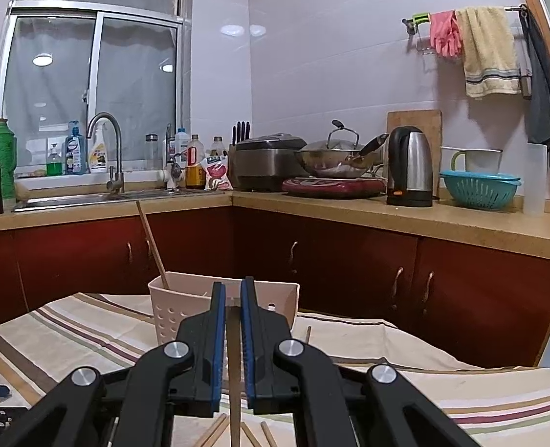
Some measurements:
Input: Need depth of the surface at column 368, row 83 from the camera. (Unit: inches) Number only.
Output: 48.6
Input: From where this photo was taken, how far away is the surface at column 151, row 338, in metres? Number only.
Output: 0.462
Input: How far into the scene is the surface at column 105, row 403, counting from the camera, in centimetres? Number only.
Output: 5.8
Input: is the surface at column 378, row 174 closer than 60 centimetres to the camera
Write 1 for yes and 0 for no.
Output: 0
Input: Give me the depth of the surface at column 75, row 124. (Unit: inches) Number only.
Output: 45.2
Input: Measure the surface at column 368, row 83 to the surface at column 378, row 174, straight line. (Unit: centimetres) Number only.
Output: 43.2
